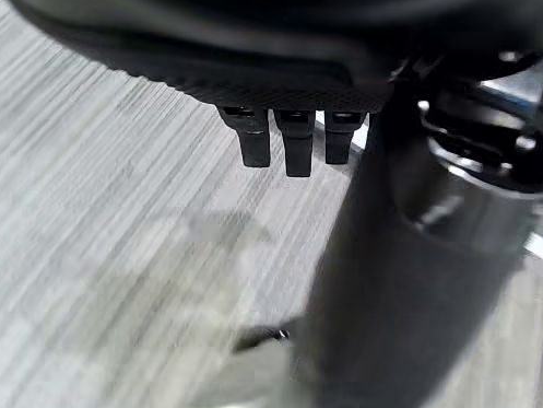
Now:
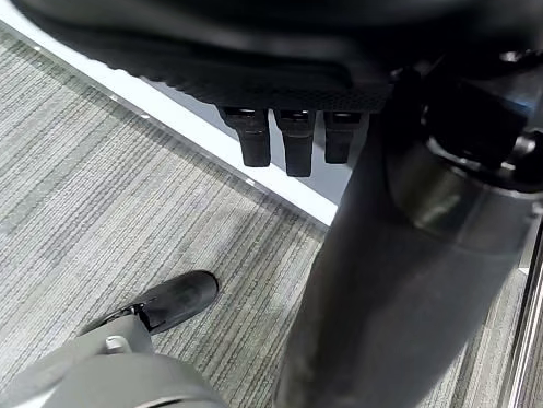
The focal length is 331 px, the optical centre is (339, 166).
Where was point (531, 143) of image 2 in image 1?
on the gripper
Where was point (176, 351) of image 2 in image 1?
hidden
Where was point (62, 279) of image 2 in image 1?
[231, 261]
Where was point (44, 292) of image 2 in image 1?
[217, 273]
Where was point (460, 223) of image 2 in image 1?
on the gripper
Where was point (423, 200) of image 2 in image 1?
on the gripper
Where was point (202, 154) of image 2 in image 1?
hidden
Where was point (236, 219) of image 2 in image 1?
hidden
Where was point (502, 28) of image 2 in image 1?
on the gripper
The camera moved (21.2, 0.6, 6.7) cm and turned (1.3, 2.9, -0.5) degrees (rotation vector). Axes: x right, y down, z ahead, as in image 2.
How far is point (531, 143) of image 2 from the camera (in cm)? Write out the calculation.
Match in image 1: it moves with the camera, so can't triangulate
Depth ≈ 6.4 cm
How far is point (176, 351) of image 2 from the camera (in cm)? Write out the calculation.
Match in image 1: hidden, so can't triangulate
Depth ≈ 56.4 cm
